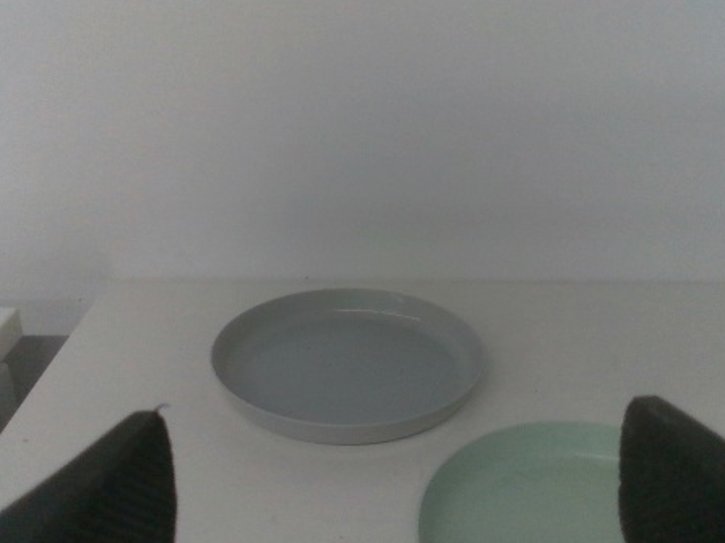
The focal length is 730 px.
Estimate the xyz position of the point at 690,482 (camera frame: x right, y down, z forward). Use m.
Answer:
(0.042, 0.027, 0.095)

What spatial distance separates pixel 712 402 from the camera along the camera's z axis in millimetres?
491

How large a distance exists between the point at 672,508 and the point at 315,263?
0.567 meters

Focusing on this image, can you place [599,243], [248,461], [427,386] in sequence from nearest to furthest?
1. [248,461]
2. [427,386]
3. [599,243]

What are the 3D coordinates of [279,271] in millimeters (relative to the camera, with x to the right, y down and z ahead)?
(-75, 0, 663)

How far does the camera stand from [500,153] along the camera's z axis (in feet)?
2.048

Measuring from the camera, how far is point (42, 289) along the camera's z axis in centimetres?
66.6

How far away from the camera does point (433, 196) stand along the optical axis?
2.089 ft

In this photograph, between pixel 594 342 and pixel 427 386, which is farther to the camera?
pixel 594 342

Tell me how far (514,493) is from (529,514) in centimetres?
1.7

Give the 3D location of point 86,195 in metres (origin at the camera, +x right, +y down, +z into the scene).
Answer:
(-0.234, -0.065, 0.628)

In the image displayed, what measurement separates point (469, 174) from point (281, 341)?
0.217 metres

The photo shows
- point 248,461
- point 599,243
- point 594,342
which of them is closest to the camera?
point 248,461

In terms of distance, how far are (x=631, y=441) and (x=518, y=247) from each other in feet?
1.837

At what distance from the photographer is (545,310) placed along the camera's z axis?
0.613 meters

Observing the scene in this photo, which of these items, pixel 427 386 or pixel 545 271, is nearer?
pixel 427 386

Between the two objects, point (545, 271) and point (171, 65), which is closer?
point (171, 65)

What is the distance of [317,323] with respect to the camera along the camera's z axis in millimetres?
585

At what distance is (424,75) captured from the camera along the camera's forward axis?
0.591 metres

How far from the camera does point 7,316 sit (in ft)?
1.919

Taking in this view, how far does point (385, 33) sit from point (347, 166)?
112 millimetres

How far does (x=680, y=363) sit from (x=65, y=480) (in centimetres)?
52.3

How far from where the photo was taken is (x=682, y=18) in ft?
1.921
